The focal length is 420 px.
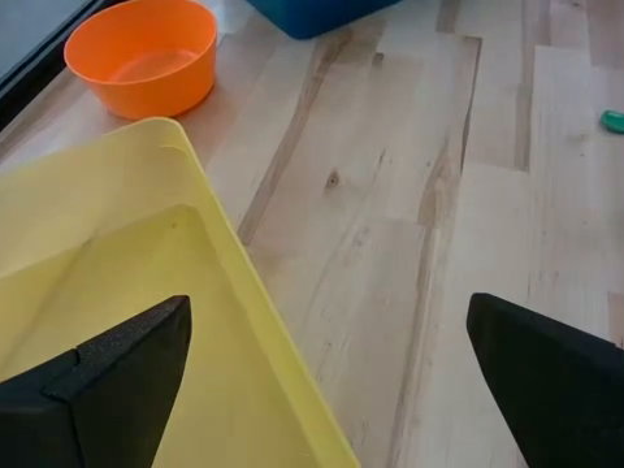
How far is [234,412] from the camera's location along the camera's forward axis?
0.211 metres

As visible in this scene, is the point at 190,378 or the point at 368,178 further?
the point at 368,178

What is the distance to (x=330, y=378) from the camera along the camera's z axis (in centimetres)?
21.9

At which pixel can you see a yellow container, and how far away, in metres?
[68, 260], 0.263 metres

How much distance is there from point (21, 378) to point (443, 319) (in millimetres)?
212

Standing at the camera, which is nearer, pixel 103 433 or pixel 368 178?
pixel 103 433

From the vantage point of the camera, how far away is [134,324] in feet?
0.275

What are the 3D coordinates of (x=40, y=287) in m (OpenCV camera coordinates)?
(-0.169, 0.033, 0.252)

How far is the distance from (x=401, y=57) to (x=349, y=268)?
0.708ft

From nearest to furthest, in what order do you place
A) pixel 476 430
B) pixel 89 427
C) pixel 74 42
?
pixel 89 427
pixel 476 430
pixel 74 42

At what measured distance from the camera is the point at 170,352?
90 millimetres

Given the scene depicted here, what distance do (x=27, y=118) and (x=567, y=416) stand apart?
1.337 feet

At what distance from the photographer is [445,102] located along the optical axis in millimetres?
337

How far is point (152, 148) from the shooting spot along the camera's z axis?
24.5 cm

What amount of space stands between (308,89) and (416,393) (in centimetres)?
24.9

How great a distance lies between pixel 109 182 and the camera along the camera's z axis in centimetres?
24.9

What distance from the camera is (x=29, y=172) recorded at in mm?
219

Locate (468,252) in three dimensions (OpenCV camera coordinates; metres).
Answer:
(0.095, 0.011, 0.259)
